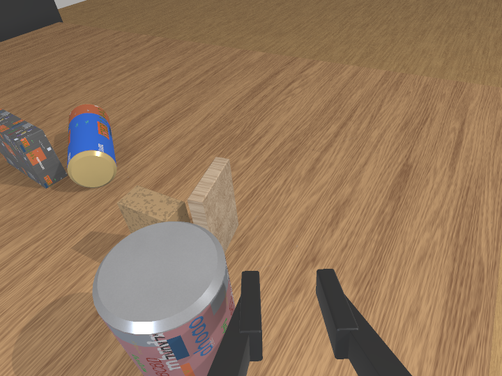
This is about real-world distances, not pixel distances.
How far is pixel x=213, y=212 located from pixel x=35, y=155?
26 cm.

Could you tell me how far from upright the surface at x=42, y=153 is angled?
0 degrees.

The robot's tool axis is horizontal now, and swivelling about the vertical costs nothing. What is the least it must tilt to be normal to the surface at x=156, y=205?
90 degrees.

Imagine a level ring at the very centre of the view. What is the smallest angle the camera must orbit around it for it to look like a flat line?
42 degrees.

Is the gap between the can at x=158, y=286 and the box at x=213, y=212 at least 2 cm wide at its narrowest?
Yes.

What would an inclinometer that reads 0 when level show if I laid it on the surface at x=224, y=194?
90 degrees.

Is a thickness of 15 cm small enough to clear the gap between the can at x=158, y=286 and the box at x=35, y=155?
Yes.

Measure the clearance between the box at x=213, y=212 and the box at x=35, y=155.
23 cm.

